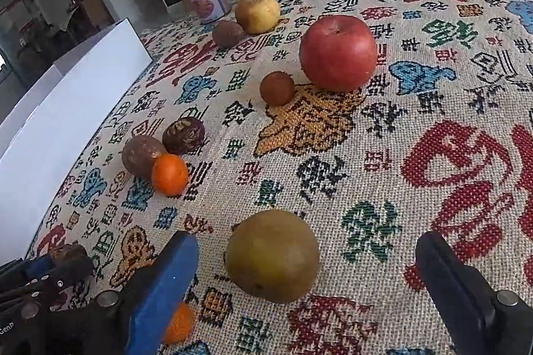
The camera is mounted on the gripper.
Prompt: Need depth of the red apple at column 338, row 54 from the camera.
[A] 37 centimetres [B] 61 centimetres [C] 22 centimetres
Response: C

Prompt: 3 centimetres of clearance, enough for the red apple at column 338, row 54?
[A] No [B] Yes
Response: A

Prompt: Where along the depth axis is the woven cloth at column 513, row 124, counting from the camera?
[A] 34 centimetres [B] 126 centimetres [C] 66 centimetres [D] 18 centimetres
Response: D

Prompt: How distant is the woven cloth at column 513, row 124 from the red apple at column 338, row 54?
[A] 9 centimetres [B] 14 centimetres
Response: B

